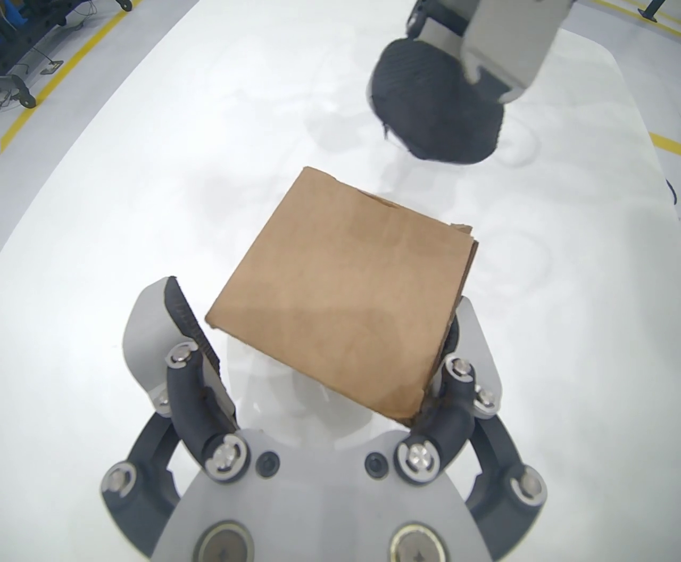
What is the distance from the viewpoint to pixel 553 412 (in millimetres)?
157

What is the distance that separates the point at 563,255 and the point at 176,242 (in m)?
0.31

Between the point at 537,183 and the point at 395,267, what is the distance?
0.22 metres

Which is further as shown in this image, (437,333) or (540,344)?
(540,344)

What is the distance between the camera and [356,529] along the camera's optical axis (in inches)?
1.84

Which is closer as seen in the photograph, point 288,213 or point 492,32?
point 492,32

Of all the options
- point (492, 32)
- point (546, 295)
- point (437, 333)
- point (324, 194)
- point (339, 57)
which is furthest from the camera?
point (339, 57)

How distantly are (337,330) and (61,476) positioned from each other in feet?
0.63

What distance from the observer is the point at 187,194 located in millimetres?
204

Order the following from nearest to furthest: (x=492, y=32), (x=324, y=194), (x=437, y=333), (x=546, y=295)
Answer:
(x=492, y=32)
(x=437, y=333)
(x=324, y=194)
(x=546, y=295)

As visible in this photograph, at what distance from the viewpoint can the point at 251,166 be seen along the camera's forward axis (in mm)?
216

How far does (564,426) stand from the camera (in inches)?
6.07

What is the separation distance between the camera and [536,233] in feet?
0.67

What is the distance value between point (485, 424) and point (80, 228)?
283 millimetres

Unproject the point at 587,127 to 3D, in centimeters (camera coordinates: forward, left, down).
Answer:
(25.3, -28.9, -17.4)

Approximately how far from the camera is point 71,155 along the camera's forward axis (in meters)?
0.22

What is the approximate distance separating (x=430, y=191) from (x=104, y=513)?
1.021 feet

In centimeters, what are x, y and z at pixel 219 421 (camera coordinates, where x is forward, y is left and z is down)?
(6.6, 2.8, 3.6)

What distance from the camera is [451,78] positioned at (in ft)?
0.30

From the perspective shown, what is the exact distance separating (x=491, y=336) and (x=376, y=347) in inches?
5.10

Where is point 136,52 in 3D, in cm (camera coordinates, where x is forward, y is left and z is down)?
(120.2, 98.0, -121.0)

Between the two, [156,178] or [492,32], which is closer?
[492,32]

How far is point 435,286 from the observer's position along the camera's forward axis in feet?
0.32
